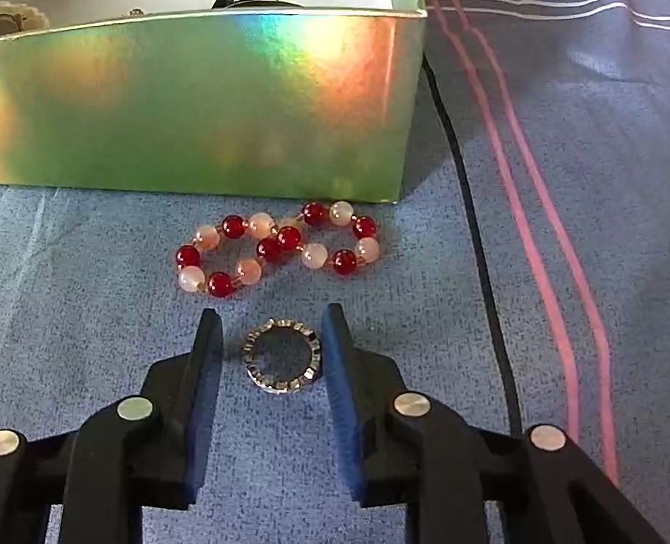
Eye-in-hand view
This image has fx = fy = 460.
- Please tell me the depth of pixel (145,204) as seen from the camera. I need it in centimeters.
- about 15.6 centimeters
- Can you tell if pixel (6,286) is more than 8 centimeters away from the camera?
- yes
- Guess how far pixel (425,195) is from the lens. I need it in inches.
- about 6.3 inches
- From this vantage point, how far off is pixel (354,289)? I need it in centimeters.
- about 14.1 centimeters
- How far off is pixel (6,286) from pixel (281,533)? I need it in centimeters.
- about 12.7 centimeters
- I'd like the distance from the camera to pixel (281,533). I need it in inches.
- about 4.1 inches
